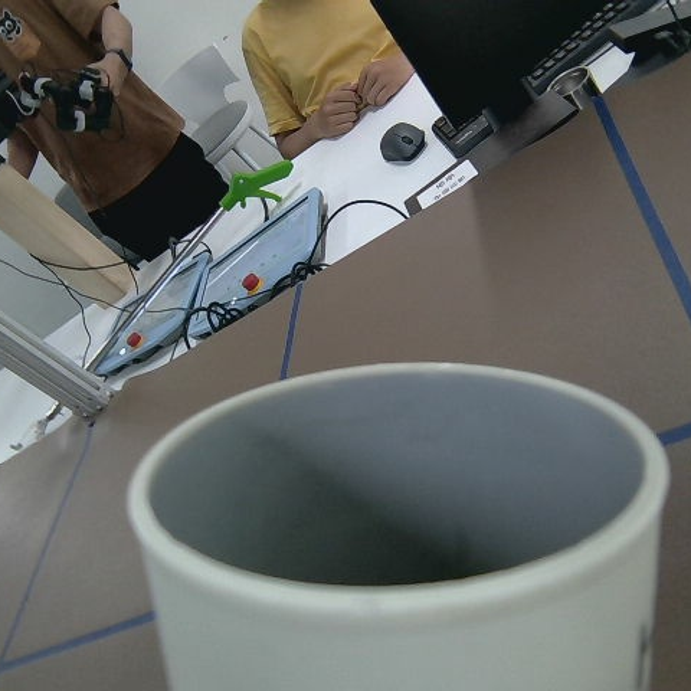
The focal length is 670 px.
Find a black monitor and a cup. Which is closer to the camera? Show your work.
Black monitor: at (472, 49), depth ~ 71.0 cm
Cup: at (418, 526), depth ~ 15.5 cm
Comparison: 15.5 < 71.0
Answer: cup
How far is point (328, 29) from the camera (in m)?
1.435
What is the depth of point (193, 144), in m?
1.964
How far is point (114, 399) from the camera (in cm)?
100.2
